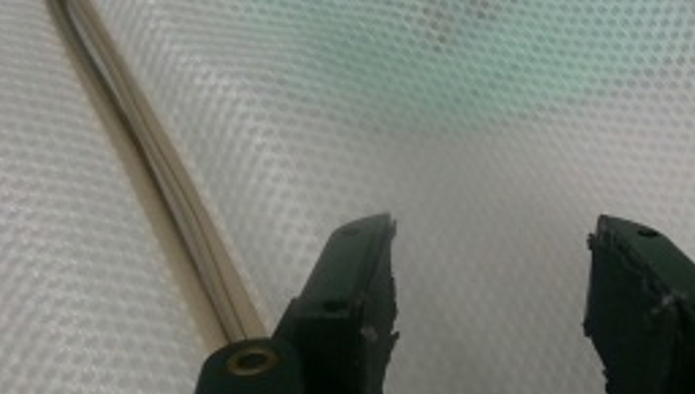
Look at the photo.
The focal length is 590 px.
- camera range to the spot at 484,172: 175 mm
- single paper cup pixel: not in frame
